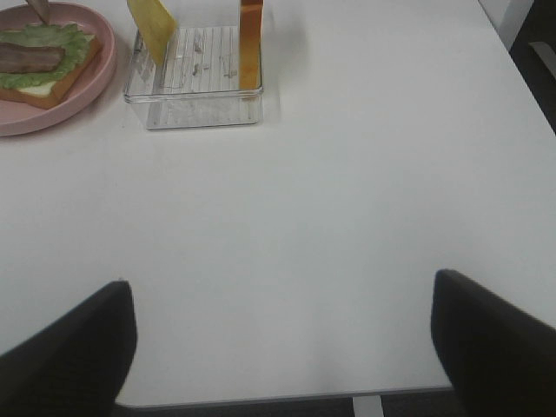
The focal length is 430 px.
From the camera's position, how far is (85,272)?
13.97 inches

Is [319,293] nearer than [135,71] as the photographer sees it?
Yes

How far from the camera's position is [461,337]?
4.10 inches

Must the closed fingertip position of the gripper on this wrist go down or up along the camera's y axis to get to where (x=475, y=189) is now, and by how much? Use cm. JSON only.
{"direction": "up", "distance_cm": 3.4}

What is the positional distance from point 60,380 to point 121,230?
30.9cm

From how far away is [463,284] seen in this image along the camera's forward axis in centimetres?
10.6

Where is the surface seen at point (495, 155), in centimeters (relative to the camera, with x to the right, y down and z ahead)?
(20.4, -3.6, 41.1)

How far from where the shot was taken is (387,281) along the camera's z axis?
1.123ft

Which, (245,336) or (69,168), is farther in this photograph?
(69,168)

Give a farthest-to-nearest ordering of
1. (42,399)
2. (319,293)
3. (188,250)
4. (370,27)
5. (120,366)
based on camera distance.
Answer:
(370,27) → (188,250) → (319,293) → (120,366) → (42,399)

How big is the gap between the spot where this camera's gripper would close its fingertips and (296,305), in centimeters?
22.1

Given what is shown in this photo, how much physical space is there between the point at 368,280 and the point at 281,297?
2.78 inches

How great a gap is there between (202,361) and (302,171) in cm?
18.7

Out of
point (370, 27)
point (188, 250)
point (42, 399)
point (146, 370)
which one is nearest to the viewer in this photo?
point (42, 399)

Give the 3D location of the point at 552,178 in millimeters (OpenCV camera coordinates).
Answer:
(246, -13, 394)

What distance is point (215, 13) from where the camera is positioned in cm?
55.7

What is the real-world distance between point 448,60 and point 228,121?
0.257 metres

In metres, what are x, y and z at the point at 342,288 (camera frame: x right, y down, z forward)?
(0.050, 0.075, 0.340)

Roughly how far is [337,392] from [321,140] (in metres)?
0.229

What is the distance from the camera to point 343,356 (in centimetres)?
31.1

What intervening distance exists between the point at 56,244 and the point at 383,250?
0.274 meters

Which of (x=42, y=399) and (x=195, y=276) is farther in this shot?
(x=195, y=276)

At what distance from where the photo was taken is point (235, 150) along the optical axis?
1.394 ft

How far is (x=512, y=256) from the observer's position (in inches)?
13.83

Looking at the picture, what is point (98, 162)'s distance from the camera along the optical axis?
0.421m

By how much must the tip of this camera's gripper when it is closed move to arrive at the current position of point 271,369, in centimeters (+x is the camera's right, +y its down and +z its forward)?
(-0.5, 9.3, 18.7)

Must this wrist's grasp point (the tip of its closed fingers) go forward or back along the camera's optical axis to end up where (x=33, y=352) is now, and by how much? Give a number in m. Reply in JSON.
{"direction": "back", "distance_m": 0.038}
